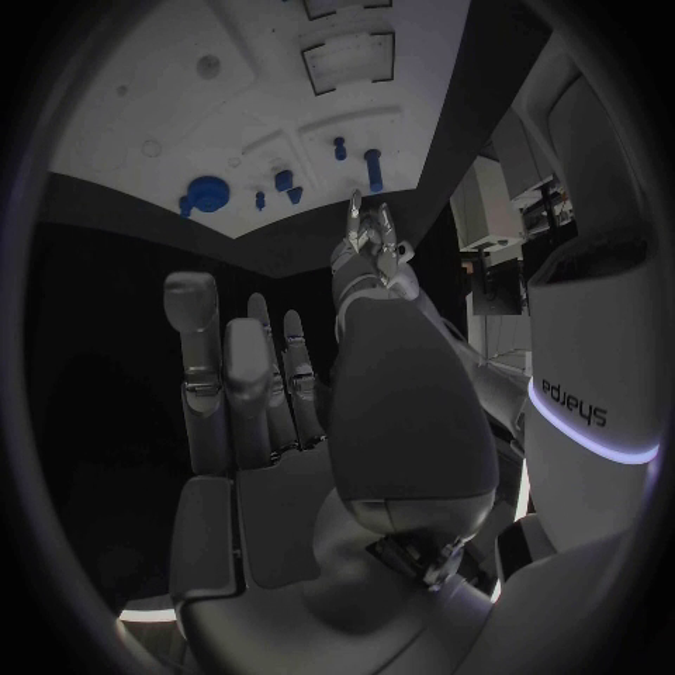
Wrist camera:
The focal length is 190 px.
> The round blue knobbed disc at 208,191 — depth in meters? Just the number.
0.191
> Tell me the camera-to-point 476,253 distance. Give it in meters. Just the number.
1.409
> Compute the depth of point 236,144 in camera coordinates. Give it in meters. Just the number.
0.152
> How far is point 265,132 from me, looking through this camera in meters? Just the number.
0.149
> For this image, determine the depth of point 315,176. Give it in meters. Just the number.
0.230
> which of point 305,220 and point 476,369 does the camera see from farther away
point 476,369
